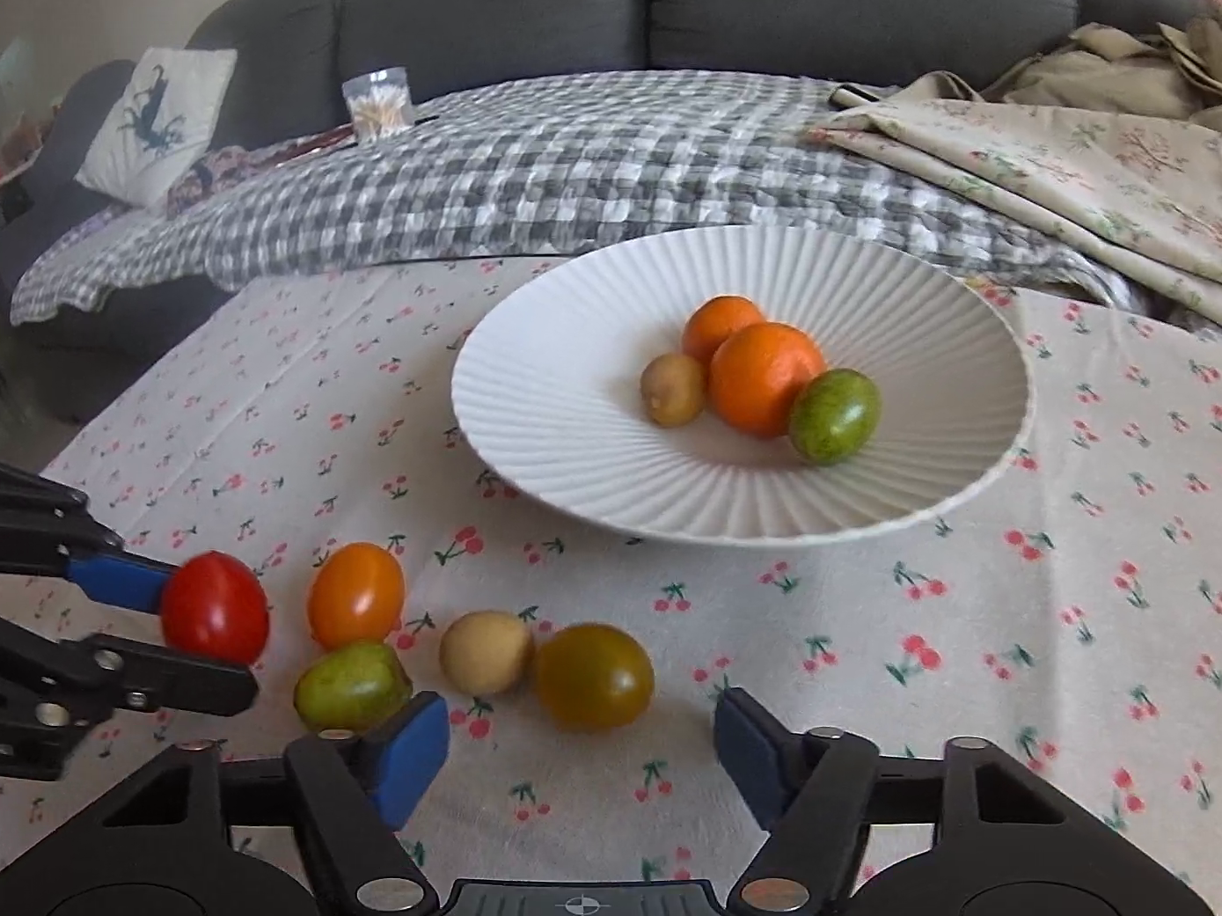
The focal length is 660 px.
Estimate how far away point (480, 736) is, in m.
0.178
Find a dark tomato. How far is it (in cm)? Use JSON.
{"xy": [592, 678], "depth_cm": 16.3}
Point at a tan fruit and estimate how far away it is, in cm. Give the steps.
Position in the image: (486, 652)
Opposite edges: (439, 649), (528, 659)
Size in pixels = √((528 - 439)² + (659 - 649)²) = 90 px
Physical size ≈ 2.6 cm
Distance from the camera = focal length · physical size / size in pixels = 660 · 2.6 / 90 = 19.1 cm
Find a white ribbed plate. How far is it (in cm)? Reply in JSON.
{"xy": [567, 428], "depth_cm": 23.0}
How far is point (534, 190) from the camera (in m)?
0.389
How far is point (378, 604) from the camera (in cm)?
19.6
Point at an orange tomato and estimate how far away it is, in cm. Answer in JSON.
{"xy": [356, 595], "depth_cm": 19.3}
